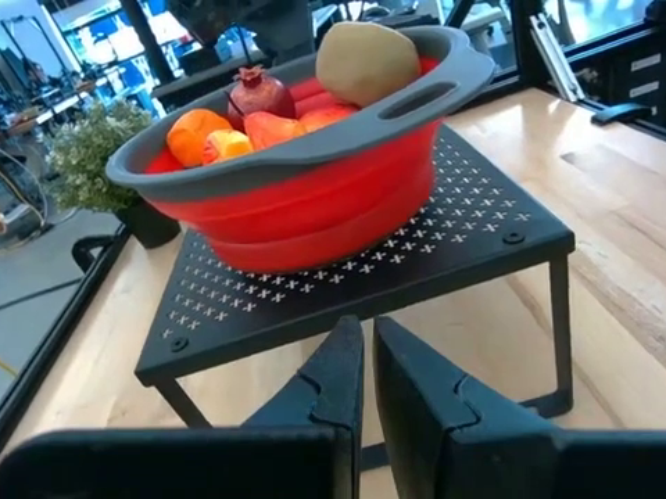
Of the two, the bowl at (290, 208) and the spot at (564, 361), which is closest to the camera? The bowl at (290, 208).
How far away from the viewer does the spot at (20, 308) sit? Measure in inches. 116.5 in.
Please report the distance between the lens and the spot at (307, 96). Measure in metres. 0.336 m.
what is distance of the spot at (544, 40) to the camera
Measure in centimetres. 69.6 cm.
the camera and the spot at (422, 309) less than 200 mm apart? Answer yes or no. No.
